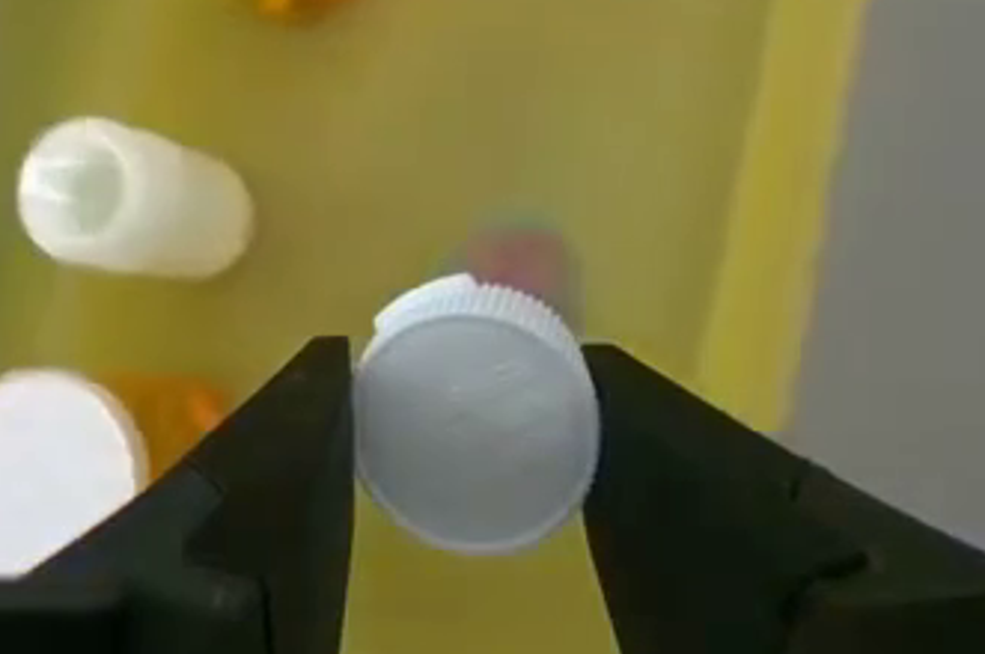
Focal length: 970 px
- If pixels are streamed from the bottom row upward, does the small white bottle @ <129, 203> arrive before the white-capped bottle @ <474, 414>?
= no
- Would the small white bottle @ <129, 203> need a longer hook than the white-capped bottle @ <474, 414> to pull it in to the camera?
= yes
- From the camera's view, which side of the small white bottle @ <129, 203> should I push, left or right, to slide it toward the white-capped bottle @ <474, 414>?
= left
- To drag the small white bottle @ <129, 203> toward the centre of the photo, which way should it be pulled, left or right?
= right
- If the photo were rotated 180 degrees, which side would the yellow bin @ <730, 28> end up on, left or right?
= left
